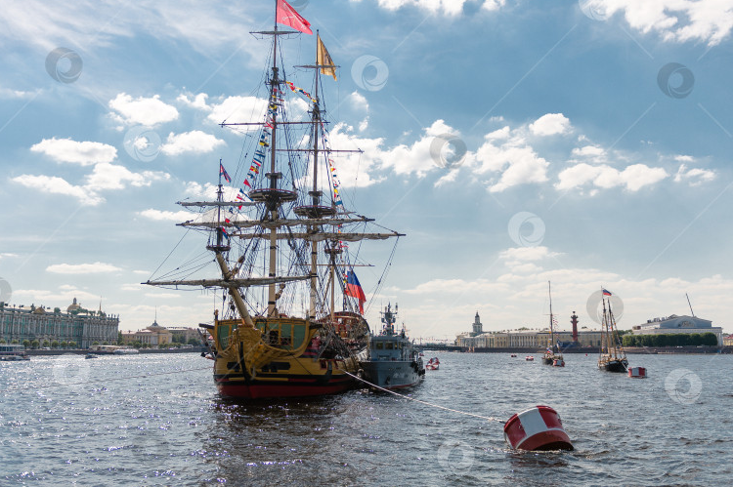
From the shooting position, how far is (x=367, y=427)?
98.4ft

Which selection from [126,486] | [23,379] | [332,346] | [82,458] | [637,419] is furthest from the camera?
[23,379]

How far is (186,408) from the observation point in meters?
39.1

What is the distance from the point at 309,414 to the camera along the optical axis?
34.4 m

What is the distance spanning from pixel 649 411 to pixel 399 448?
72.5ft

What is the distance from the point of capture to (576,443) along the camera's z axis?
2536 centimetres

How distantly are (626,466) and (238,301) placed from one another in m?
26.2

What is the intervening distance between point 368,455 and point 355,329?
1756 inches

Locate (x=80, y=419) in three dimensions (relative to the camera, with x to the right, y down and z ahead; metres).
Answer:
(-17.25, 10.61, 34.42)

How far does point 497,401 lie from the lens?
45.8 metres

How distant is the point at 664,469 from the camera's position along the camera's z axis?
2103 centimetres

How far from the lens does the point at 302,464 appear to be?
21.0 meters

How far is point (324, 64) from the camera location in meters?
56.6

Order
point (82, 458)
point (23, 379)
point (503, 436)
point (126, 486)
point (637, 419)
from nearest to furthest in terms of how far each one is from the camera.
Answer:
point (126, 486) → point (82, 458) → point (503, 436) → point (637, 419) → point (23, 379)

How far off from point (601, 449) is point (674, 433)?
7.31 m

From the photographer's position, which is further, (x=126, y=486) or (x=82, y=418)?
(x=82, y=418)

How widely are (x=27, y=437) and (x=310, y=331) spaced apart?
1870 cm

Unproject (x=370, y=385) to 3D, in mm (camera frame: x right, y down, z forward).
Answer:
(346, 11705, 47607)

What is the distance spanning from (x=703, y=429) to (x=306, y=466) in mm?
21930

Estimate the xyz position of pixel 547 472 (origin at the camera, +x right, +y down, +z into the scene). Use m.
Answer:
(6.18, 7.84, 19.81)

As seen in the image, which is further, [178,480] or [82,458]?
[82,458]

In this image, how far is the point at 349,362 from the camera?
5300cm
